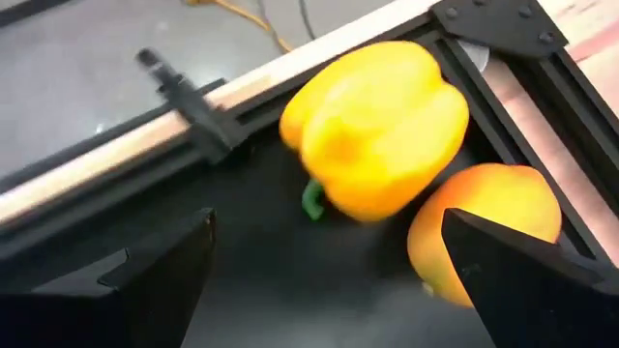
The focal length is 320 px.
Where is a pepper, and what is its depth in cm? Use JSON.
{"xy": [374, 121], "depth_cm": 15.3}
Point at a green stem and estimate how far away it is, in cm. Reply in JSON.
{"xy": [312, 191], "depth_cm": 19.0}
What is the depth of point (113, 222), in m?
0.201
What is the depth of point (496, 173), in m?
0.166
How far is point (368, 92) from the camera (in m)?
0.155
